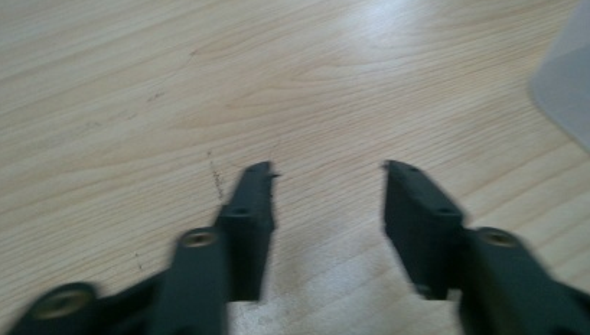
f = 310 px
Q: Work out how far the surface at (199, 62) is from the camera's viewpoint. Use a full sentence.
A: The camera sees the surface at (199, 62) at a depth of 198 mm.
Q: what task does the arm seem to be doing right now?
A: none clear, gripper open and empty
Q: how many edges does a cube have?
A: A cube has 12 edges.
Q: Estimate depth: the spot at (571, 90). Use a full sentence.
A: The range from the camera to the spot at (571, 90) is 156 mm.
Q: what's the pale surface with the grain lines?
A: wood-look tabletop
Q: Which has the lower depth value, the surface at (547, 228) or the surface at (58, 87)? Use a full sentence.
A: Looking at the surface at (547, 228) and the surface at (58, 87), the camera sits closer to the surface at (547, 228).
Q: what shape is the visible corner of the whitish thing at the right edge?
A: rounded
